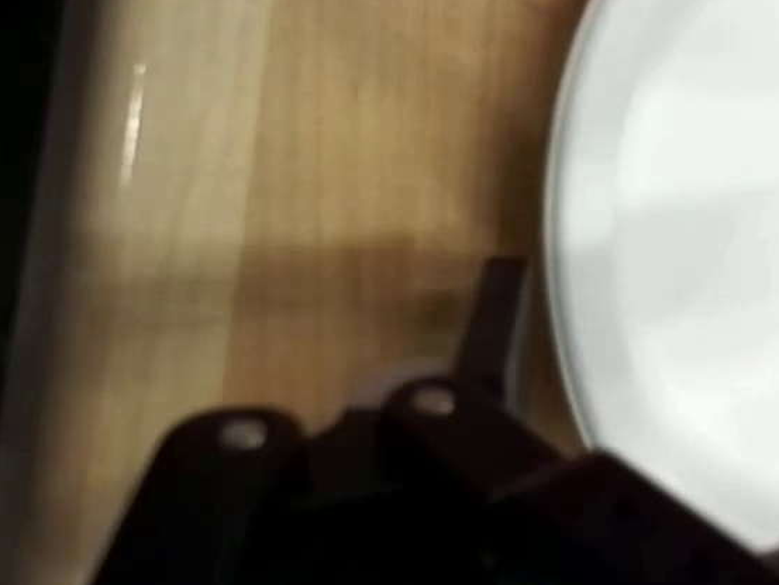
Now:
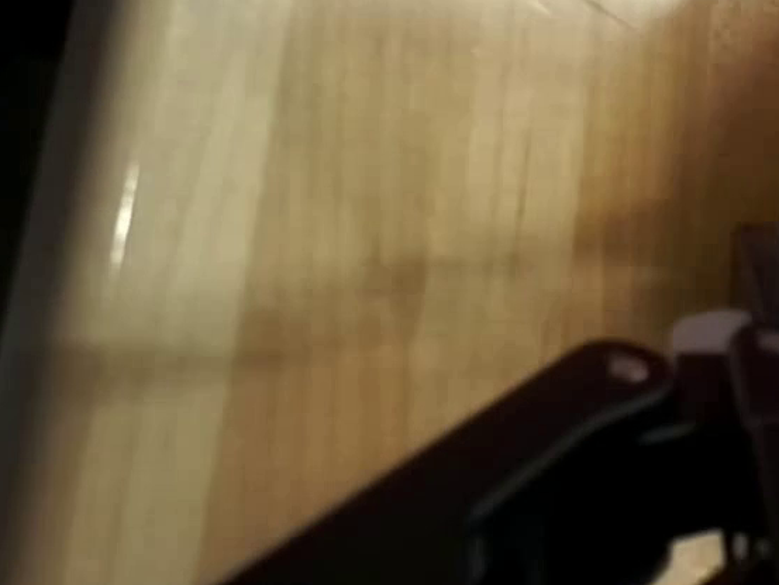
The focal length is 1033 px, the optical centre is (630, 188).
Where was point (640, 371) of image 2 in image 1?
on the gripper
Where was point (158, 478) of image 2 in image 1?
hidden
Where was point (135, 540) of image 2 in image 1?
hidden
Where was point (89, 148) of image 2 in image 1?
[71, 214]
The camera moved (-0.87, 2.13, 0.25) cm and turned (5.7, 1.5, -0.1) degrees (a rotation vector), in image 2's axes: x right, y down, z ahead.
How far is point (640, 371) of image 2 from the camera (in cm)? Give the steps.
In image 1: it moves with the camera, so can't triangulate
Estimated depth ≈ 11.8 cm
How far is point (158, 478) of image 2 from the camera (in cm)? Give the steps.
In image 1: hidden, so can't triangulate
Estimated depth ≈ 12.6 cm
